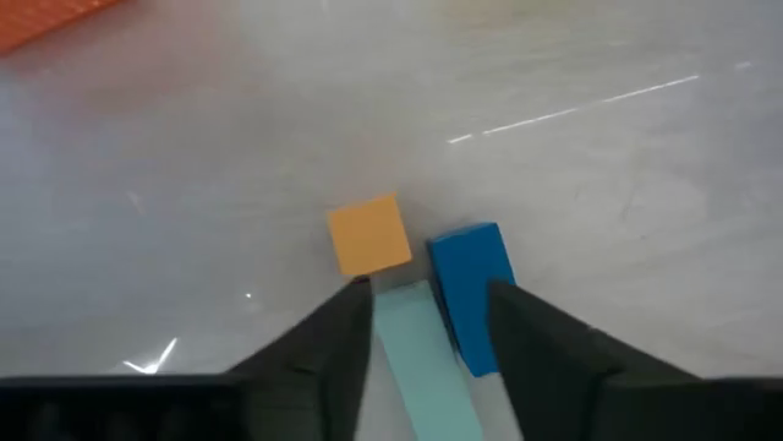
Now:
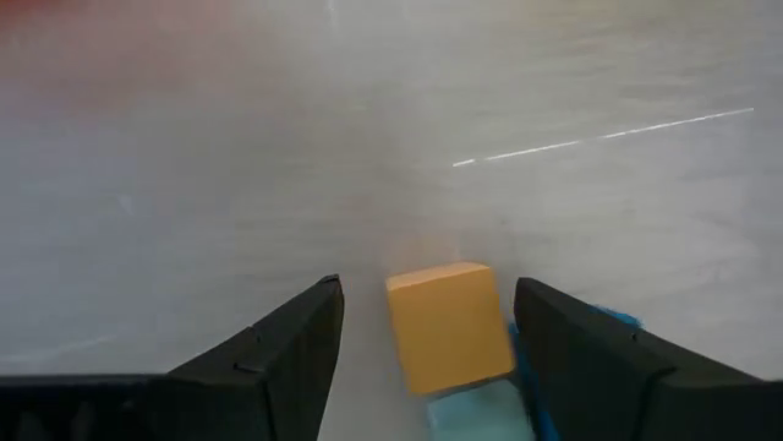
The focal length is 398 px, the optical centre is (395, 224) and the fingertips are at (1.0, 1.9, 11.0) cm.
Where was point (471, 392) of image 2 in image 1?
[405, 292]
